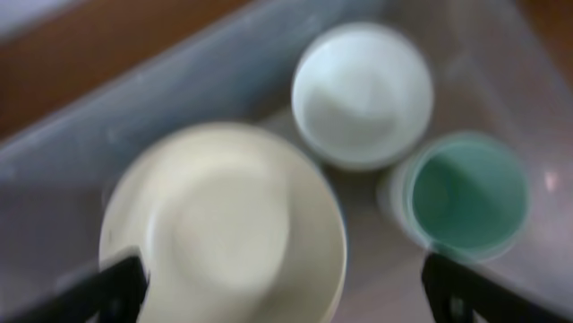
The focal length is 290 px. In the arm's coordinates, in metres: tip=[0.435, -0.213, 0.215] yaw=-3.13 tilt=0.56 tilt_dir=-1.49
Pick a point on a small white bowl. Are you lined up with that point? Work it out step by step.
Small white bowl: at (363, 90)
Spot straight below the gripper: (294, 216)
Error right in the picture ≈ 0.068 m
Error up in the picture ≈ 0.126 m
Picture right, in the arm's axes = (cos(yaw), sin(yaw)) = (cos(-3.13), sin(-3.13)) = (-1.000, -0.012)
Picture up, in the arm's axes = (-sin(yaw), cos(yaw)) = (0.012, -1.000)
Move = error right × picture right + error up × picture up = 0.068 × (-1.000, -0.012) + 0.126 × (0.012, -1.000) = (-0.066, -0.127) m
Goal = tip + move = (0.435, -0.213) + (-0.066, -0.127) = (0.369, -0.340) m
Length of the move = √((-0.066)² + (-0.127)²) = 0.143 m
Lined up (within 0.02 m)? 0.143 ≥ 0.02, so no
